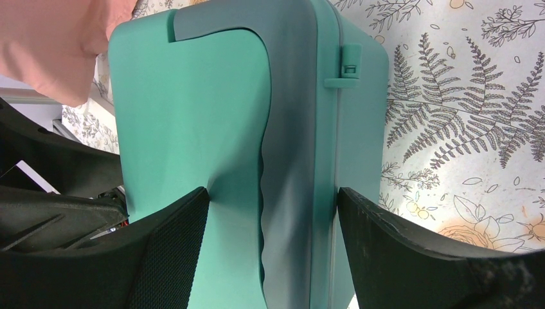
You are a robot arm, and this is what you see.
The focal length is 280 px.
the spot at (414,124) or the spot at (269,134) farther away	the spot at (414,124)
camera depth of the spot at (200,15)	132 millimetres
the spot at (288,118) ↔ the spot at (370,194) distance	116 millimetres
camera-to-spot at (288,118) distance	116 millimetres
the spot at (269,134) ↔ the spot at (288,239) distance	48 millimetres
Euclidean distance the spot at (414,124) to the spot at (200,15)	182 millimetres
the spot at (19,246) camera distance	175 millimetres
